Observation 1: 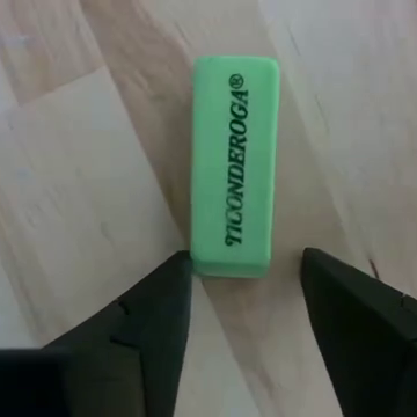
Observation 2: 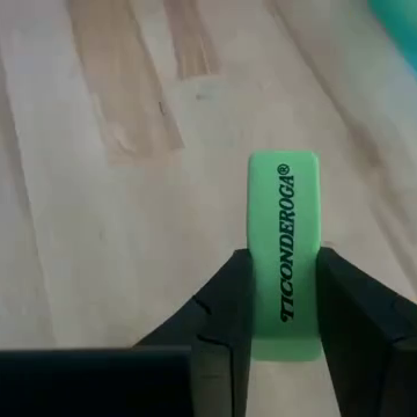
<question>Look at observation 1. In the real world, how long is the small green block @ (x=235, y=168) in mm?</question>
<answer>approx. 54 millimeters</answer>
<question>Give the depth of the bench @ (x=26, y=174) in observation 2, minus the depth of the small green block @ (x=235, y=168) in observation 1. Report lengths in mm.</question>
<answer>113 millimeters</answer>
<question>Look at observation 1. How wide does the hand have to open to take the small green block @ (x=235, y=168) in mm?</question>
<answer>approx. 19 millimeters</answer>
